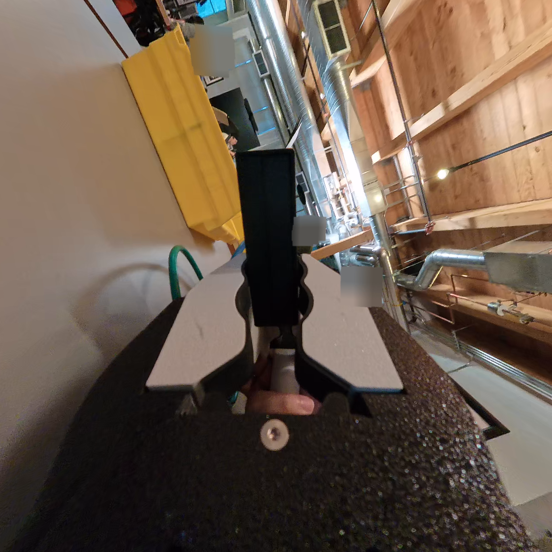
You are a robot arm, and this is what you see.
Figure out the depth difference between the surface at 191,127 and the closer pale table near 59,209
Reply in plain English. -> 216mm behind.
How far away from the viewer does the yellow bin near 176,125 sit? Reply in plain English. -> 347mm or so.
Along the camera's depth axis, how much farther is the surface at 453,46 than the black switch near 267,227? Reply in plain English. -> I'd say 2320mm.
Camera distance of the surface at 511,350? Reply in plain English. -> Depth: 3032mm.
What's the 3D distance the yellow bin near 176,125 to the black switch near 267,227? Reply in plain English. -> I get 347mm.
